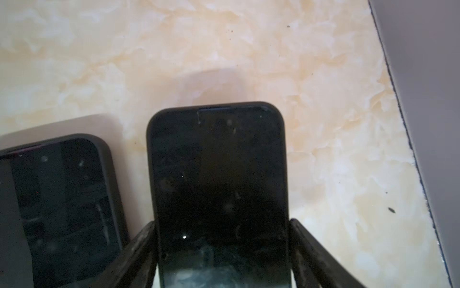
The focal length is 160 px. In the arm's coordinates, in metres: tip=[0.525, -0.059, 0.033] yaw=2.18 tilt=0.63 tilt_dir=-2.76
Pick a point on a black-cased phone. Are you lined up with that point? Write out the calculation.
Black-cased phone: pixel (221, 183)
Where the gripper would land if it went straight down: (221, 229)
Gap right in the image ~ -0.002 m
Gap up in the image ~ 0.026 m
Image right, in the arm's axes = (cos(yaw), sin(yaw)) = (cos(2.18), sin(2.18)) = (-0.572, 0.820)
Image up, in the arm's axes = (-sin(yaw), cos(yaw)) = (-0.820, -0.572)
Move = gap right * image right + gap up * image up = -0.002 * (-0.572, 0.820) + 0.026 * (-0.820, -0.572) = (-0.020, -0.017) m
New position = tip + move = (0.525, -0.059) + (-0.020, -0.017) = (0.505, -0.076) m
Distance to move = sqrt((-0.020)**2 + (-0.017)**2) = 0.026 m
Lined up (within 0.02 m)? 0.026 >= 0.02, so no
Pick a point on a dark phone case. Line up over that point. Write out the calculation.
Dark phone case: pixel (154, 198)
Where the gripper would land if it went straight down: (221, 229)
Gap right in the image ~ -0.036 m
Gap up in the image ~ 0.019 m
Image right, in the arm's axes = (cos(yaw), sin(yaw)) = (cos(2.18), sin(2.18)) = (-0.572, 0.820)
Image up, in the arm's axes = (-sin(yaw), cos(yaw)) = (-0.820, -0.572)
Move = gap right * image right + gap up * image up = -0.036 * (-0.572, 0.820) + 0.019 * (-0.820, -0.572) = (0.005, -0.040) m
New position = tip + move = (0.525, -0.059) + (0.005, -0.040) = (0.530, -0.099) m
Distance to move = sqrt(0.005**2 + (-0.040)**2) = 0.040 m
Lined up before the move (within 0.02 m)? 0.040 >= 0.02, so no
